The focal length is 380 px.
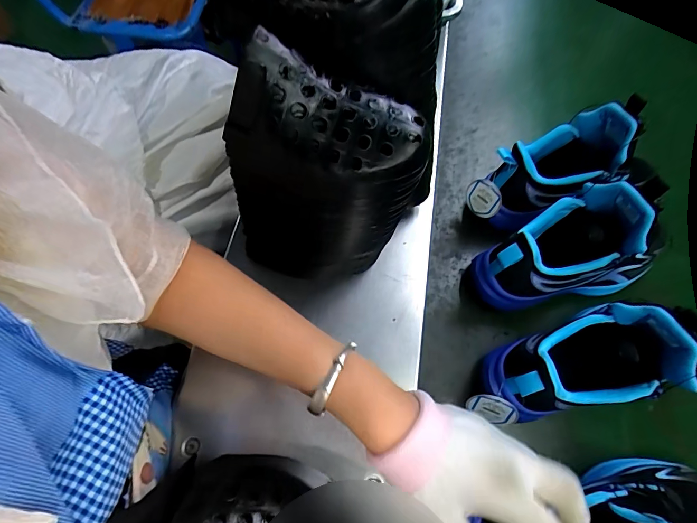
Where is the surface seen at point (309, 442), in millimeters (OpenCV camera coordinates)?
(-37, 172, 358)

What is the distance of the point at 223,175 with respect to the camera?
0.549 m

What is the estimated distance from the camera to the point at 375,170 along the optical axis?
27.3 centimetres

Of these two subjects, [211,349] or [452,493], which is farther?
[211,349]

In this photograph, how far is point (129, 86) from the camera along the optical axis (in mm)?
695

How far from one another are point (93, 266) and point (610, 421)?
1.608 feet

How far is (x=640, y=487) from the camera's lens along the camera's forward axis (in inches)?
12.01

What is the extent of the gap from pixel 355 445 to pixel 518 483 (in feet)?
0.550

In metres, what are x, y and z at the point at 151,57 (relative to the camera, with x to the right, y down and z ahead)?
(-0.385, -0.398, 0.733)

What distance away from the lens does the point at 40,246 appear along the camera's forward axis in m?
0.174

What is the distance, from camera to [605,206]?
0.372 m

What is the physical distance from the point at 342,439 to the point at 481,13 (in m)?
0.741

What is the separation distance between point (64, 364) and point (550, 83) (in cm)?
73.9

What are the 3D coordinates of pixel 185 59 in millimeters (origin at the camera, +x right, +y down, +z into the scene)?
(-276, -341, 636)

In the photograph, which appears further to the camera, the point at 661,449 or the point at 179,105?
the point at 179,105

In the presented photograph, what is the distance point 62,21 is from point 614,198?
1.217 m

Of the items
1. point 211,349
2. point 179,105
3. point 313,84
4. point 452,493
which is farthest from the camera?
point 179,105

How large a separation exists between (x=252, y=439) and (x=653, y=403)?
42.7 cm

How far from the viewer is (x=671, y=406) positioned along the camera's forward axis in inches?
16.04

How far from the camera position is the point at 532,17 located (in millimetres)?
671

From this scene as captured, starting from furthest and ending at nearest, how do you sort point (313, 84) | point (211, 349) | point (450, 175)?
point (450, 175) → point (211, 349) → point (313, 84)

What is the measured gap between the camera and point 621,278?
1.423 feet

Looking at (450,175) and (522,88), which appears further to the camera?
(522,88)
